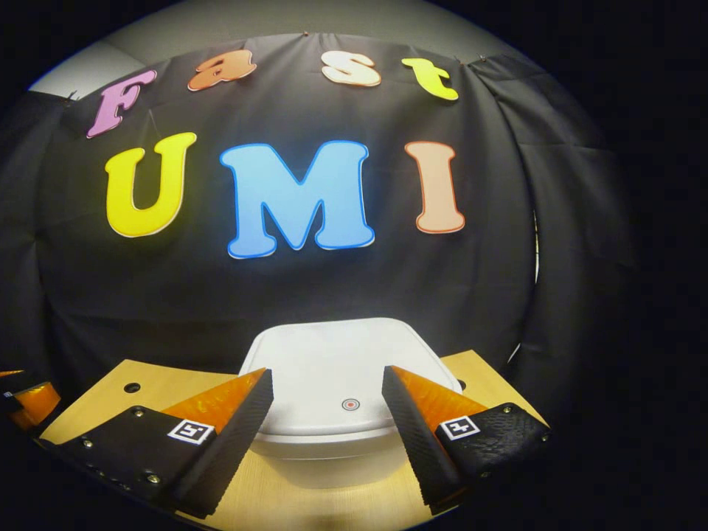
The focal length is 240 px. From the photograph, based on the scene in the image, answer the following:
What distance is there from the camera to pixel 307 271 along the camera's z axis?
51.9 cm

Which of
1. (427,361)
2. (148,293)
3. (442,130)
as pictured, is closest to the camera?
(427,361)

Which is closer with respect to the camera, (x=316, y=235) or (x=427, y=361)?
(x=427, y=361)

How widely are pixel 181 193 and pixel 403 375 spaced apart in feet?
1.86

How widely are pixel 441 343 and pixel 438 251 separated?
30.8 centimetres

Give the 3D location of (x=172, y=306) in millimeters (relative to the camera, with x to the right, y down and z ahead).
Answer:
(-444, 114, 446)

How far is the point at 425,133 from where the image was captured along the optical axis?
21.43 inches

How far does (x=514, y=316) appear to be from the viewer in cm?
65.9

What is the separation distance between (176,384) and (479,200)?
1032 millimetres

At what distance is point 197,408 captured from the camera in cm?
7.4

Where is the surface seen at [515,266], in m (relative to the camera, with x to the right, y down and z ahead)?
(0.529, 0.000, 0.636)

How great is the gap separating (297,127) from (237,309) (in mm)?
516

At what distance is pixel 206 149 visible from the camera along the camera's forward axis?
40.6 centimetres

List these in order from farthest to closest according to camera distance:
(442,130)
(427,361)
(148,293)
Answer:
(442,130) → (148,293) → (427,361)

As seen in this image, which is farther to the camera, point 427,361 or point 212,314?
point 212,314

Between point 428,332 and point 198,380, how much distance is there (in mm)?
656

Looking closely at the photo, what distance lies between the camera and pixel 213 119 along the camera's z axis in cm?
39.2

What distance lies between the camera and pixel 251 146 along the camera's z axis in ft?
1.43

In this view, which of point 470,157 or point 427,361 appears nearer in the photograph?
point 427,361

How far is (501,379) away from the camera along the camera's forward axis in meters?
0.47

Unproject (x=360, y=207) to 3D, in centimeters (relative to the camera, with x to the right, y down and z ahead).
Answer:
(1.6, -15.1, 52.6)

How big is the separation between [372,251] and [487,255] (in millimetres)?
365

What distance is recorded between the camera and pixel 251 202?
0.46 m
